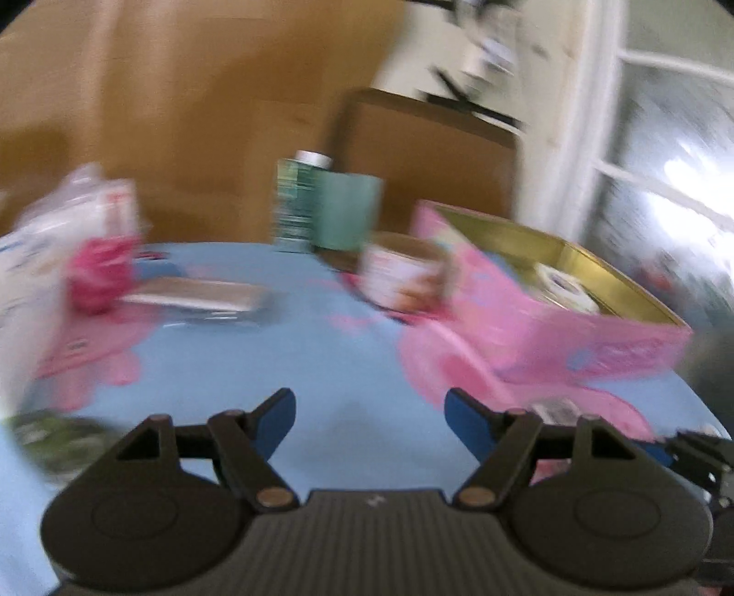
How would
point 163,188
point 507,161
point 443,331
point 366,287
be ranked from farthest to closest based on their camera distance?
point 507,161 → point 163,188 → point 366,287 → point 443,331

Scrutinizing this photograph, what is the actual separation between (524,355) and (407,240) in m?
0.179

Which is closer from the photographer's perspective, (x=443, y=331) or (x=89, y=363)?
(x=89, y=363)

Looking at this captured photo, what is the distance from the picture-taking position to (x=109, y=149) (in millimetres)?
323

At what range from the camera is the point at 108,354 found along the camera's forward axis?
185 mm

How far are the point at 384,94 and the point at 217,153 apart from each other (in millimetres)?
255

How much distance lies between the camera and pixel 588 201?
0.593m

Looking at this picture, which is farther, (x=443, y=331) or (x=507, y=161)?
(x=507, y=161)

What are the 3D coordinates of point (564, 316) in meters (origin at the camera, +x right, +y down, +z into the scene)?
(0.140, 0.000, 0.228)

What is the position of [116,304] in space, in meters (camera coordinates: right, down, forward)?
(-0.214, -0.010, 0.223)

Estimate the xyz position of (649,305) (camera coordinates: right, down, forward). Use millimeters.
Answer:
(390, -15, 376)

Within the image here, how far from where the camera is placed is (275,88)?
37.6 centimetres

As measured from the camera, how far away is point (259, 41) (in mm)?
325

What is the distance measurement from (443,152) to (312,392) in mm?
446

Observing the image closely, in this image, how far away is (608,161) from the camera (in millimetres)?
534

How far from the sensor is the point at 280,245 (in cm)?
42.5

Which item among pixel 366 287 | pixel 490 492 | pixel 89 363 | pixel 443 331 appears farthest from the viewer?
pixel 366 287

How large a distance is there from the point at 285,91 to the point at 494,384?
17.28 inches

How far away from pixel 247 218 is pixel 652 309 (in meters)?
0.600

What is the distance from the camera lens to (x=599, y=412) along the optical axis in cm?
24.0

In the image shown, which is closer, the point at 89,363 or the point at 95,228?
the point at 89,363

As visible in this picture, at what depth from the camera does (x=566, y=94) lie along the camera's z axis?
53.5 cm

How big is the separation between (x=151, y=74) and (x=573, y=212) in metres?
0.801
